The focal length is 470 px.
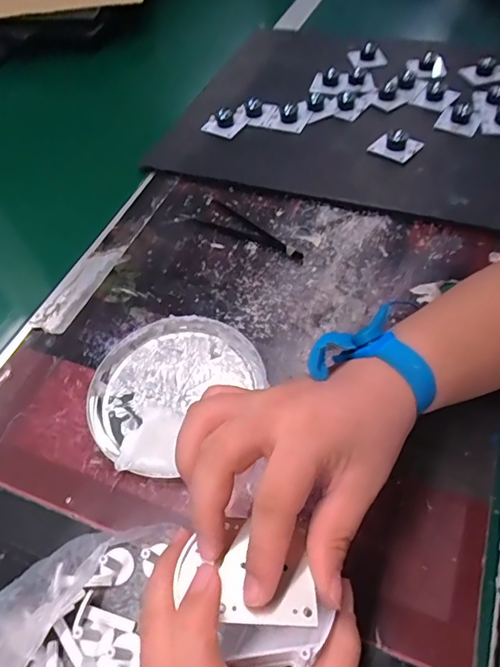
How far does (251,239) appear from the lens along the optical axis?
1.464 ft

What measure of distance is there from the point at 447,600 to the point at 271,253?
294 millimetres

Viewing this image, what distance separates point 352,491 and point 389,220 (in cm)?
30.9

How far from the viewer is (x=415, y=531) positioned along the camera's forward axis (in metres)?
0.29

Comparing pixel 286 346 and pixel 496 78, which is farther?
pixel 496 78

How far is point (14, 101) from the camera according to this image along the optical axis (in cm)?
76.0

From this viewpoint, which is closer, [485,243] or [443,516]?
[443,516]

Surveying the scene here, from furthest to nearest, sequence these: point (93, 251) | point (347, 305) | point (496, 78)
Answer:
point (496, 78) → point (93, 251) → point (347, 305)

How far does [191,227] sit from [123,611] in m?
0.33

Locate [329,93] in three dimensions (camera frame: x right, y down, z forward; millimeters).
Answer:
(98, -296, 586)

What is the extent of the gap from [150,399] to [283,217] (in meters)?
0.22

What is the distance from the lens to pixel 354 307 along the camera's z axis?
393mm

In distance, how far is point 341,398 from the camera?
0.21 m

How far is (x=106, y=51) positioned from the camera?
744 millimetres

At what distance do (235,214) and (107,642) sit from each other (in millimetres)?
360

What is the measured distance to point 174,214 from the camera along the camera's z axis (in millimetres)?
480

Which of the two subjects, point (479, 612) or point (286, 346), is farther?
point (286, 346)

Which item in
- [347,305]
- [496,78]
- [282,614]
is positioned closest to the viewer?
[282,614]

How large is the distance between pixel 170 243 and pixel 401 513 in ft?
1.01

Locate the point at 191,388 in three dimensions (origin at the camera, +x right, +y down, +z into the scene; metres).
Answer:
(-0.044, 0.042, 0.360)

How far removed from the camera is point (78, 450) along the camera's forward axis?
33.7cm

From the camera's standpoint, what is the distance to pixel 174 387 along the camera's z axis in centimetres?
36.1

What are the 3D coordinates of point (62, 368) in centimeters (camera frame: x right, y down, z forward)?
(-15.1, 2.8, 38.1)
